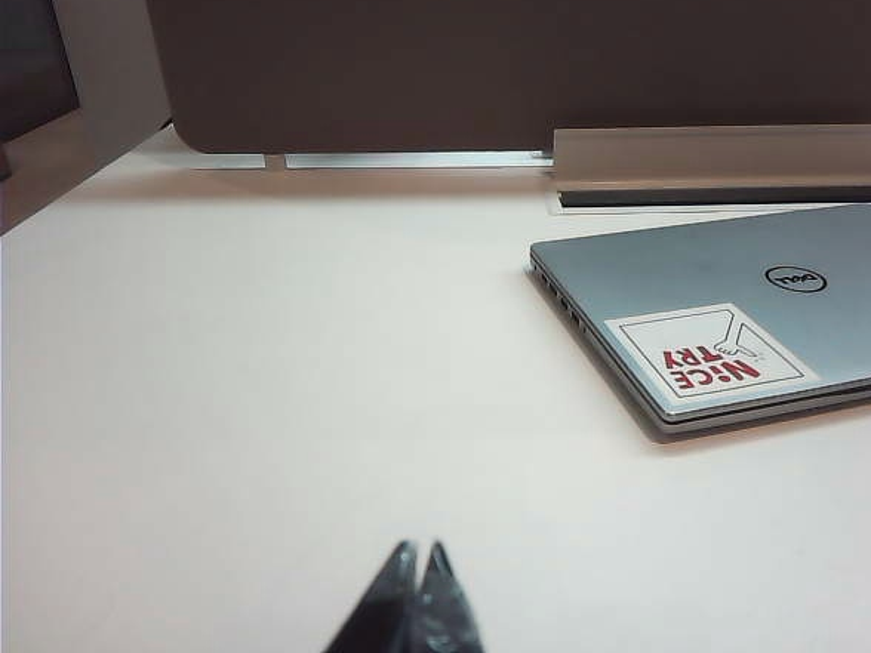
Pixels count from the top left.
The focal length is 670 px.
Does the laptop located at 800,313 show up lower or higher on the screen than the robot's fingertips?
Higher
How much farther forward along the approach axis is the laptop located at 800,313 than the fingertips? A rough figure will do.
326 mm
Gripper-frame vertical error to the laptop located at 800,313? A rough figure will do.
Down 146 mm
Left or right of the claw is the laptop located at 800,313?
Right
